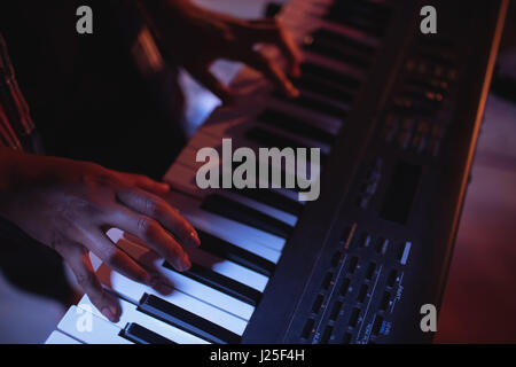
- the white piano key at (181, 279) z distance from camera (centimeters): 44.1
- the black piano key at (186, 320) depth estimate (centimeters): 42.5
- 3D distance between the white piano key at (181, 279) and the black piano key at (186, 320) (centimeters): 3.3
